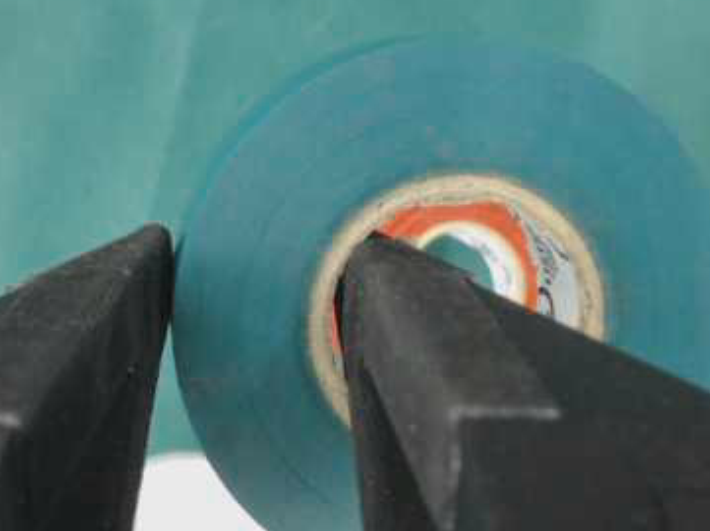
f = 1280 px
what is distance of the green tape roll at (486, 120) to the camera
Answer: 14.1 centimeters
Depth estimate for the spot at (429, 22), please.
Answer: 35.8 centimeters
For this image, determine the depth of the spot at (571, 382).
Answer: 9.6 centimeters
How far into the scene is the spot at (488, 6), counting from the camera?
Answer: 36.2 centimeters
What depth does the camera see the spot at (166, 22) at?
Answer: 34.2 centimeters
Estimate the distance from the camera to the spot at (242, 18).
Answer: 34.7 centimeters
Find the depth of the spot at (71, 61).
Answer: 33.7 centimeters
